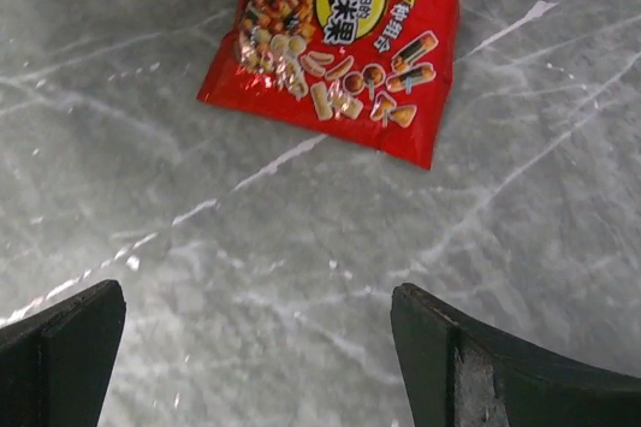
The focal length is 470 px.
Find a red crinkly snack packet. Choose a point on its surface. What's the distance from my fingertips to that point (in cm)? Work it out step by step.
Where the fingertips would meet: pixel (264, 287), depth ≈ 14.9 cm
Red crinkly snack packet: pixel (339, 43), depth ≈ 25.8 cm
Forward = object depth - fingertip depth = 25.8 - 14.9 = 10.9 cm
Right of the fingertips ≈ 3.9 cm
Down from the fingertips ≈ -12.1 cm
Total distance = √(forward² + right² + down²) = √(10.9² + 3.9² + (-12.1)²) = 16.7 cm
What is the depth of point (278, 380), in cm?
26.7
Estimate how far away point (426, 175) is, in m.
0.270
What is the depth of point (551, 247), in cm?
25.4
